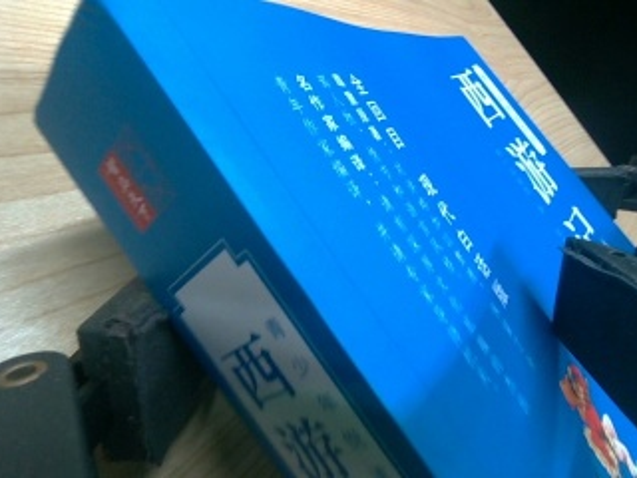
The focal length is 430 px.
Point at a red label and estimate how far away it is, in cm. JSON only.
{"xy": [114, 172], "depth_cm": 6.0}
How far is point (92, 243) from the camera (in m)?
0.095
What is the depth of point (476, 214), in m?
0.105
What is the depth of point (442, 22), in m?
0.323
